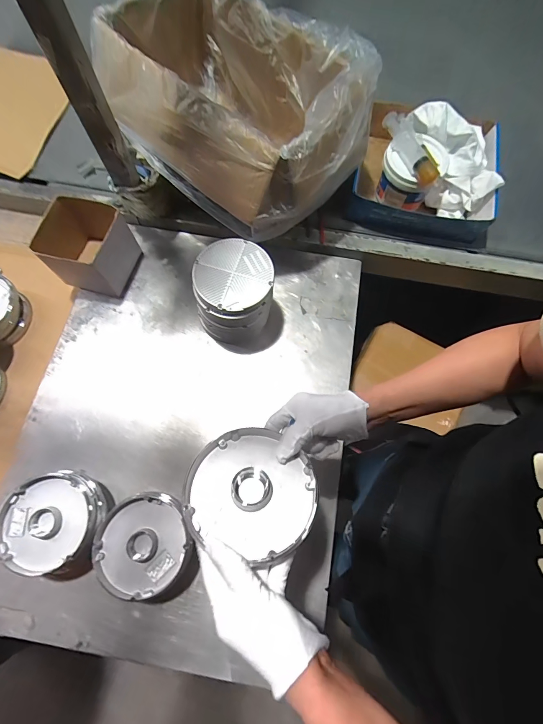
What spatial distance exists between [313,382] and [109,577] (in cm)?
47.2

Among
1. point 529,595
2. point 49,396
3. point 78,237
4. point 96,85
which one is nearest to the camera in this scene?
point 529,595

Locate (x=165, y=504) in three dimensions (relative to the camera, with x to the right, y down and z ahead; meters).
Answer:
(-0.168, 0.227, 0.514)

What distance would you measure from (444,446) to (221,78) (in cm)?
101.0

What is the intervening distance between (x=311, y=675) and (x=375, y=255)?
73.4 cm

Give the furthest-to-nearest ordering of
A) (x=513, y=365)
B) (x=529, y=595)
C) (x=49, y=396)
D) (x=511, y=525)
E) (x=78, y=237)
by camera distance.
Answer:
(x=78, y=237) > (x=49, y=396) > (x=513, y=365) > (x=511, y=525) > (x=529, y=595)

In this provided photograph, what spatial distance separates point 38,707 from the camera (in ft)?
3.953

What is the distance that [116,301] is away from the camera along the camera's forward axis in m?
0.716

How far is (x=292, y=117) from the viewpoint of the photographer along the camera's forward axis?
756 mm

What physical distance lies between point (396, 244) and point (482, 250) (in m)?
0.199

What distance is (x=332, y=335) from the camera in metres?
0.693

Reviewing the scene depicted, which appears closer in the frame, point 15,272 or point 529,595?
point 529,595

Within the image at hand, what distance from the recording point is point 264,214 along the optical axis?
0.592 meters

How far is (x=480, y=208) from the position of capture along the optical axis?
0.740 metres

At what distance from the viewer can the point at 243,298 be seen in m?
0.555

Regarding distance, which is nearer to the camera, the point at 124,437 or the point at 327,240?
the point at 124,437

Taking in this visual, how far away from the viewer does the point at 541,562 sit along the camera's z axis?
6.75 inches

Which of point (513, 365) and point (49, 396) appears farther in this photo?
point (49, 396)

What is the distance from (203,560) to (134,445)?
14.27 inches

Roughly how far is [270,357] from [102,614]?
53.1cm

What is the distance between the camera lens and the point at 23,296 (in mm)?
746

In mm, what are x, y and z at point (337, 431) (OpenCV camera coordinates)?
(75, 78, 366)

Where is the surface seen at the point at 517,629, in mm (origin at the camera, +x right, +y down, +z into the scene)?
(135, 147, 178)
